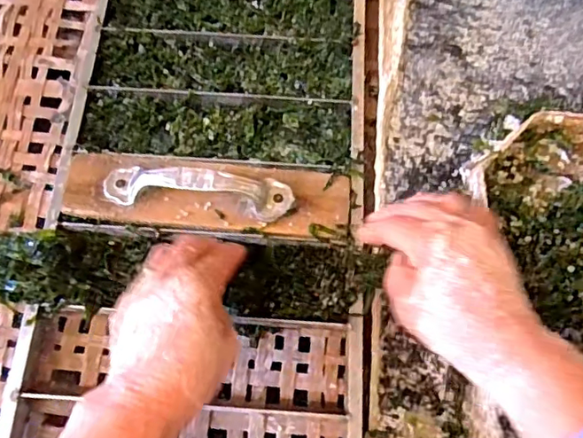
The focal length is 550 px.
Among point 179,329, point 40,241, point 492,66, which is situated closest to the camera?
point 179,329

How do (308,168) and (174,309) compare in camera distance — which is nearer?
(174,309)

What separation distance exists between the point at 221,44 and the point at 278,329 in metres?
0.263

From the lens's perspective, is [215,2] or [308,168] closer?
[308,168]

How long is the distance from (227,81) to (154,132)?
0.262ft

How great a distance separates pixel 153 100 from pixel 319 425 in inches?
11.77

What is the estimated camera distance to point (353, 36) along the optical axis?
498 mm

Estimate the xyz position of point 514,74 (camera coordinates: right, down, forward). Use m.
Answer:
(0.194, -0.126, 0.481)

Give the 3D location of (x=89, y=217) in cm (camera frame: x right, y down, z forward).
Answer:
(-15.4, -0.1, 42.4)

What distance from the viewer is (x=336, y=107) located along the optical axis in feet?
1.549

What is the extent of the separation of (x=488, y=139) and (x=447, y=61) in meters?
0.082

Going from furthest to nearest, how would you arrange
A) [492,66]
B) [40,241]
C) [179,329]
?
[492,66] > [40,241] > [179,329]

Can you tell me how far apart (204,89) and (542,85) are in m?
0.294

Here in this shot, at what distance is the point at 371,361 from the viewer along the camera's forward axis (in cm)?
38.9

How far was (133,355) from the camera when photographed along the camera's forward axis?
0.308m

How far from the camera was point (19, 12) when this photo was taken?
531 mm

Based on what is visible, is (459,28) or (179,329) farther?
(459,28)

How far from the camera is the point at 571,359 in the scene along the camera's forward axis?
0.283 meters

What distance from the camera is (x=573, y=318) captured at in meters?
0.366

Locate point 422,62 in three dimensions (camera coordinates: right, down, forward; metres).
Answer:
(0.113, -0.136, 0.479)

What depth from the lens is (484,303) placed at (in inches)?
11.48

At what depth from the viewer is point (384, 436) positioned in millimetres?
367

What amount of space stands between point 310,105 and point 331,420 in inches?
10.07
